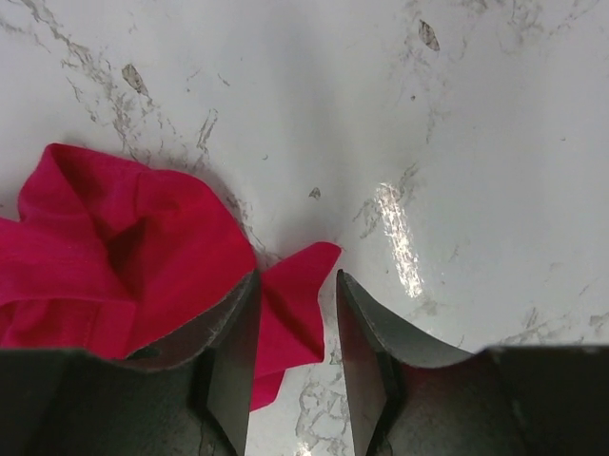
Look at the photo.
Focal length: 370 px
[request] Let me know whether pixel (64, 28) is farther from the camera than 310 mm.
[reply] no
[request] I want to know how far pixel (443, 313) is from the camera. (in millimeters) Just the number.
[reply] 177
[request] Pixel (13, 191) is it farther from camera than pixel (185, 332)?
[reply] yes
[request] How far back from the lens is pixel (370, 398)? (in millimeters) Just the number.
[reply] 77
